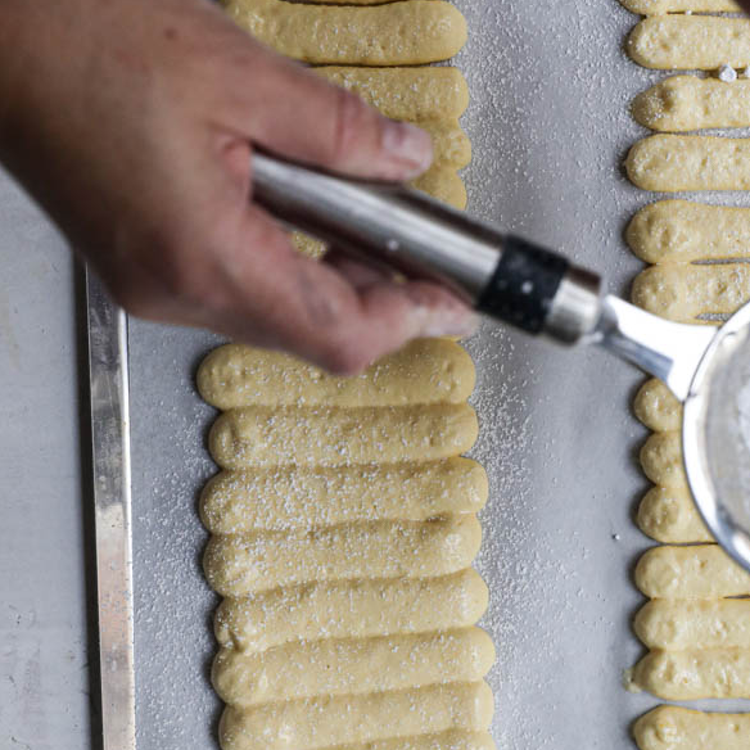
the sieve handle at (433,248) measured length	9.4 centimeters
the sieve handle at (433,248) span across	1.9 centimeters
